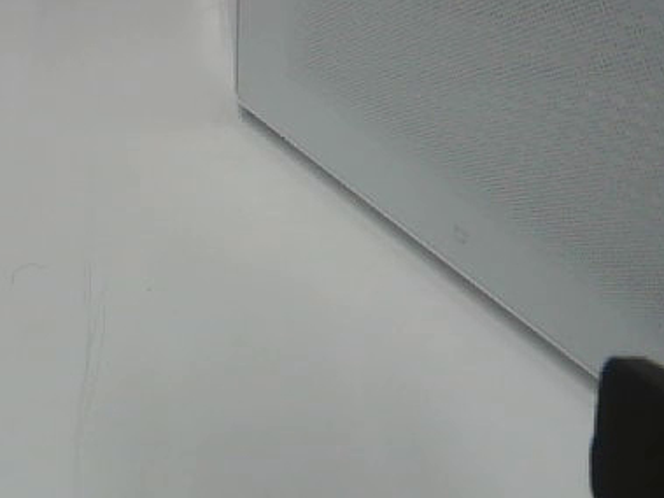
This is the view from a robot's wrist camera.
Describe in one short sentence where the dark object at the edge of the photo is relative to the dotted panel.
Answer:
The dark object is next to the bottom edge of the dotted panel, partly overlapping it in view.
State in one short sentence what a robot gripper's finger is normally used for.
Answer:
It is normally used to grasp and hold objects.
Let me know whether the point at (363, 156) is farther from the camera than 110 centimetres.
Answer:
Nope
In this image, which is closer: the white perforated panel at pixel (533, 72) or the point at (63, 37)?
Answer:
The white perforated panel at pixel (533, 72)
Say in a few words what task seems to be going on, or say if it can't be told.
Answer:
Unclear; no obvious task is visible.
